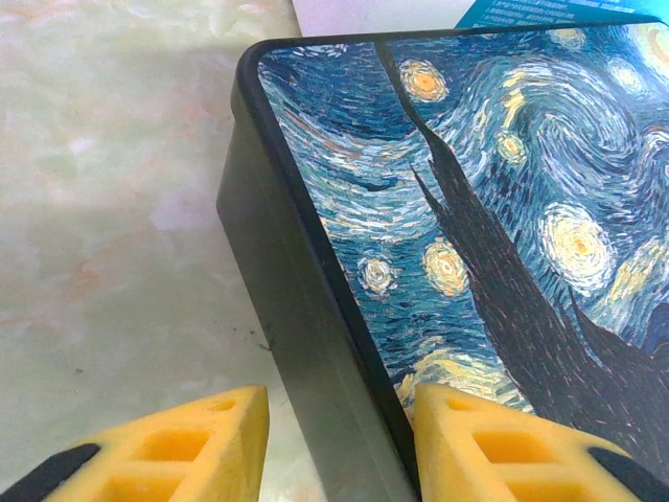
Which sits in front relative to the camera, point [436, 374] or point [599, 162]? Point [436, 374] is closest.
Which sits in front relative to the camera, point [73, 292] or point [251, 456]? Point [251, 456] is closest.
what is distance of point [118, 279] to the camera I'd say 162mm.
Work out how far point [234, 301] is from the camera's viewpoint. I'd say 176mm.
